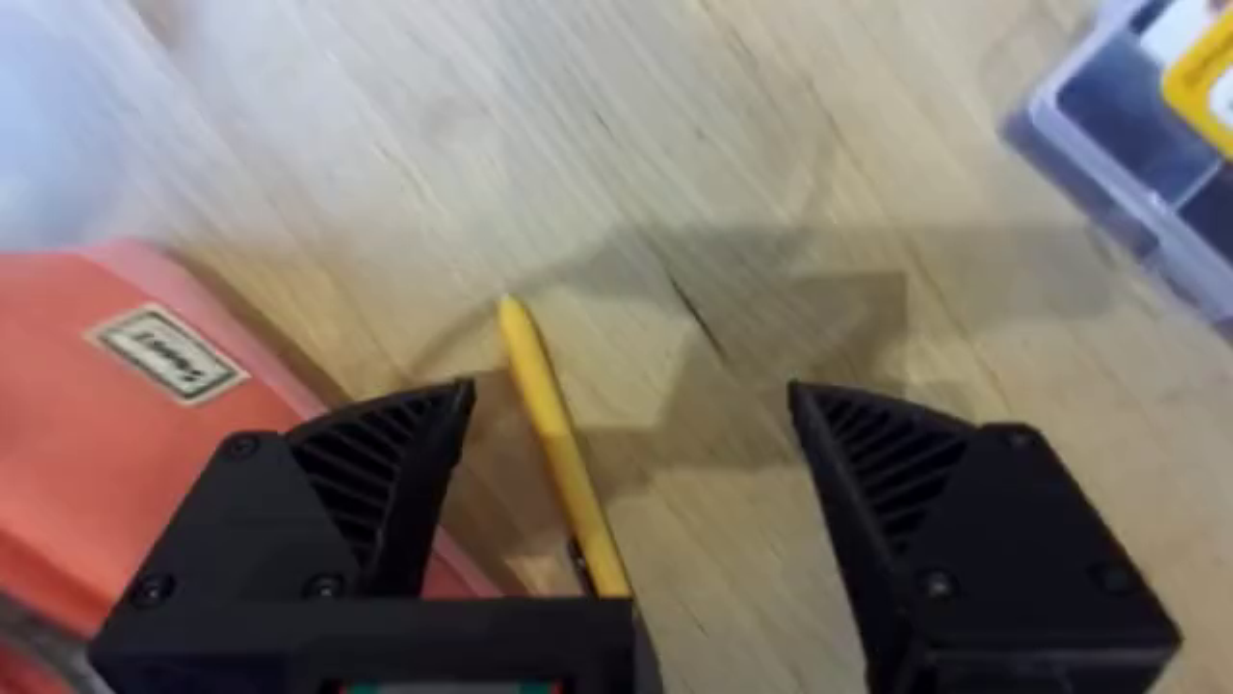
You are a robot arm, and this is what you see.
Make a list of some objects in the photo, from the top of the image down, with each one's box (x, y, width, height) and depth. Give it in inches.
- clear plastic organizer box: [1006, 0, 227, 337], 7.2 in
- yellow pen: [499, 297, 131, 301], 8.9 in

